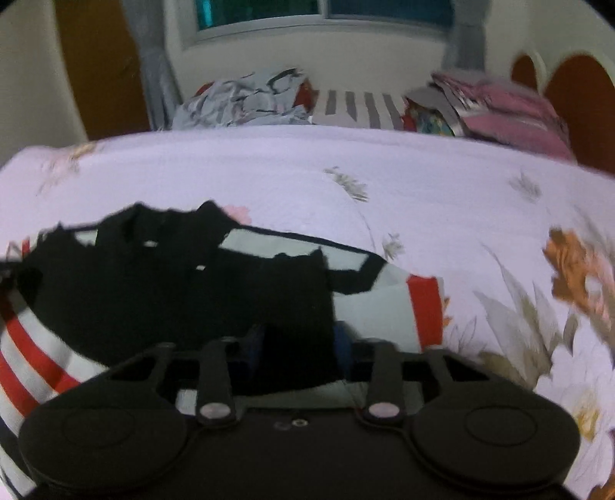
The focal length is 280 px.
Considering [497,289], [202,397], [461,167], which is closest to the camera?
[202,397]

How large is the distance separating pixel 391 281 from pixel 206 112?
1192 millimetres

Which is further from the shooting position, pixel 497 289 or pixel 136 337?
pixel 497 289

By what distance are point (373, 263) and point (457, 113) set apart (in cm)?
82.2

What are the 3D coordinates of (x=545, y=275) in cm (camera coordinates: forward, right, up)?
(18.7, 21.9, -1.3)

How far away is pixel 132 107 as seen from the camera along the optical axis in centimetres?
161.5

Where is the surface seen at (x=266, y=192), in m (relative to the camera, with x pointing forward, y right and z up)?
(0.282, -0.036, 0.070)

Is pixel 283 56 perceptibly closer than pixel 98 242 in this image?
No

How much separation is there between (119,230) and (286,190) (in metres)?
0.179

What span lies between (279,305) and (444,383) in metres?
0.115

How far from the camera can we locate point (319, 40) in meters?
1.306

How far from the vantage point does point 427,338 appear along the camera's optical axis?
142 millimetres

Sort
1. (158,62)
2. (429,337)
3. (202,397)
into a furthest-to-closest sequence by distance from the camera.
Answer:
(158,62) → (429,337) → (202,397)

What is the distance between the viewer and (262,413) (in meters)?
0.056

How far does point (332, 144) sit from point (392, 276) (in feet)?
0.722

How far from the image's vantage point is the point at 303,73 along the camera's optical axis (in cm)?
123.3

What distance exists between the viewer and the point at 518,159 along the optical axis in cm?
31.3

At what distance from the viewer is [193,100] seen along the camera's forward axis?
1084 mm

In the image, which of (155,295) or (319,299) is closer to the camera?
(319,299)

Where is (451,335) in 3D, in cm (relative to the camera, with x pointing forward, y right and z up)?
(16.9, 10.1, -5.0)

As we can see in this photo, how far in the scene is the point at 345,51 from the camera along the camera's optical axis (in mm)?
1336

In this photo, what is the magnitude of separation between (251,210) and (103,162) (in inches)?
13.92

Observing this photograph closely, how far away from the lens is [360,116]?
117.9 centimetres
